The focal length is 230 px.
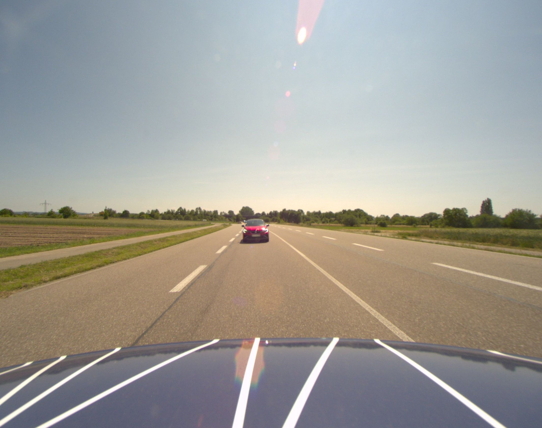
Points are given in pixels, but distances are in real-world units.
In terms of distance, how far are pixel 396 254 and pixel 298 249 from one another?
4.41m

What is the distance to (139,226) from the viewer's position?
168 ft

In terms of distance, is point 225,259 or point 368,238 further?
point 368,238

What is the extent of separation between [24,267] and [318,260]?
11383 millimetres

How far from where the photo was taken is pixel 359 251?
11421 mm

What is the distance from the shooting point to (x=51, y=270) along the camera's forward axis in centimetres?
802

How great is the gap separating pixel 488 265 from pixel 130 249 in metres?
16.7

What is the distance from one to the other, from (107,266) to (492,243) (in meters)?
27.1

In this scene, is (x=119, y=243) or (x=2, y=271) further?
(x=119, y=243)

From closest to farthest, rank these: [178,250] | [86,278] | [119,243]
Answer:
[86,278] → [178,250] → [119,243]

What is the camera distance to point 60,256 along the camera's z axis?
35.9 feet

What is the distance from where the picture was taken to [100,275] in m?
7.35

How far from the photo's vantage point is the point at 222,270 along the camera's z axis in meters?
7.74

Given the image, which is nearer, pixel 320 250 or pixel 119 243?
pixel 320 250

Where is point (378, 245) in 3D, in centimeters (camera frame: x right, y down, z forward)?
(603, 179, 1352)

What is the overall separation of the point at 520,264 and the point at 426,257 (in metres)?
2.44

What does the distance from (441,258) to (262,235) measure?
10.9 m

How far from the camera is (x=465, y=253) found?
10233mm

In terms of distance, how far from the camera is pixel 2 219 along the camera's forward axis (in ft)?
169

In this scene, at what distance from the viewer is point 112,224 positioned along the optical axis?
168 ft

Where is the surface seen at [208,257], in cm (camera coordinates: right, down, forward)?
(-291, 202, 1057)

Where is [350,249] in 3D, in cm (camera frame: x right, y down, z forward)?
(407, 183, 1224)

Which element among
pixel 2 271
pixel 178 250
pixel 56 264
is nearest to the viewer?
pixel 2 271
